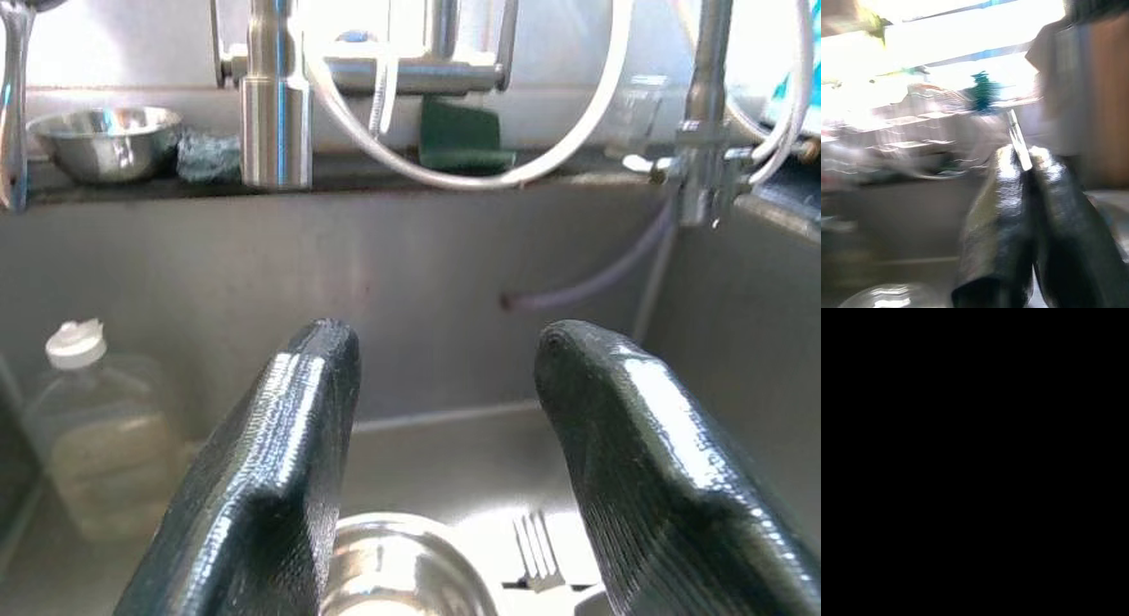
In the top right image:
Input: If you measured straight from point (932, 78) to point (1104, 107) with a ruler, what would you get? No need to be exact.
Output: 427 mm.
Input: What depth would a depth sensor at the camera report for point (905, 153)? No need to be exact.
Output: 641 mm.
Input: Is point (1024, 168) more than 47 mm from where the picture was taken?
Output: Yes.
